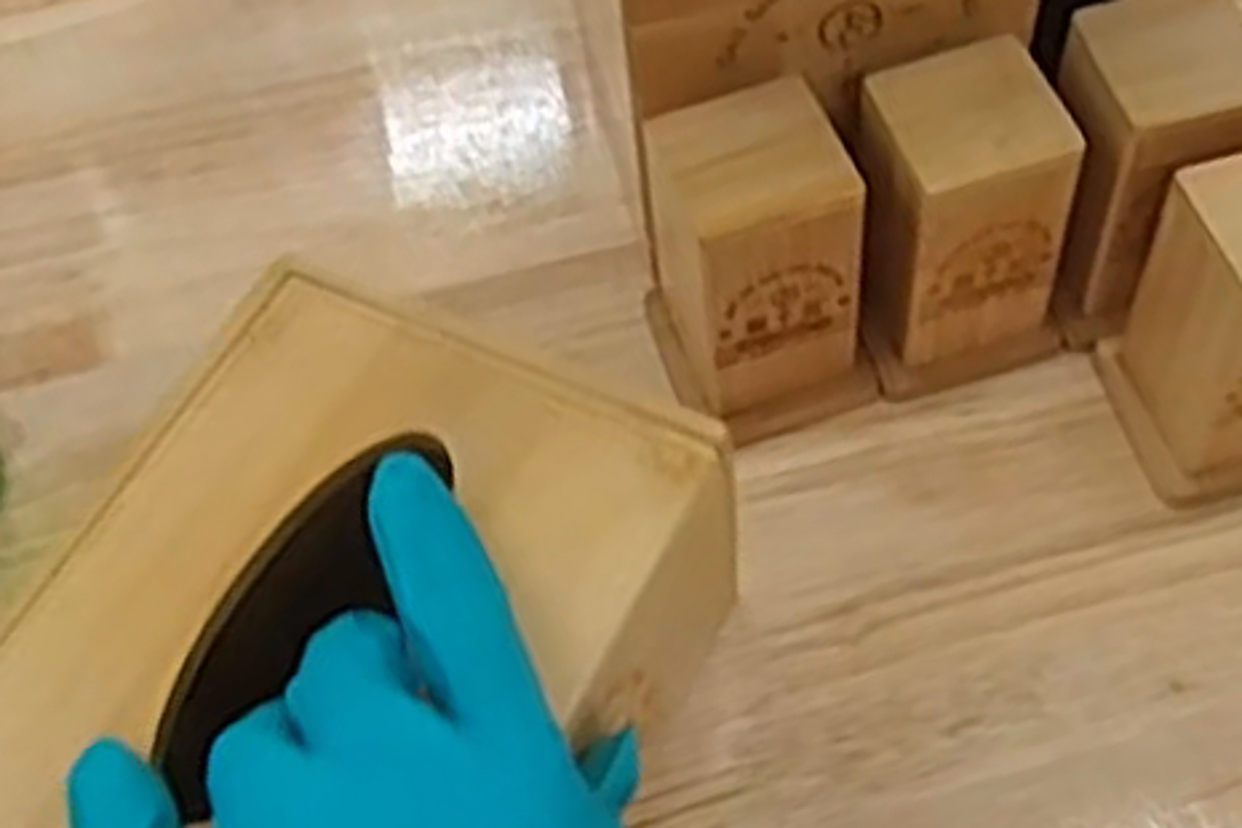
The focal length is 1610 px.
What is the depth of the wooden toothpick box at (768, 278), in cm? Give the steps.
Edges: (732, 93), (771, 428)
Physical size ≈ 9.0 cm
Size in pixels = √((771 - 732)² + (428 - 93)²) = 337 px
Depth = focal length × physical size / size in pixels = 1610 × 9.0 / 337 = 43.0 cm
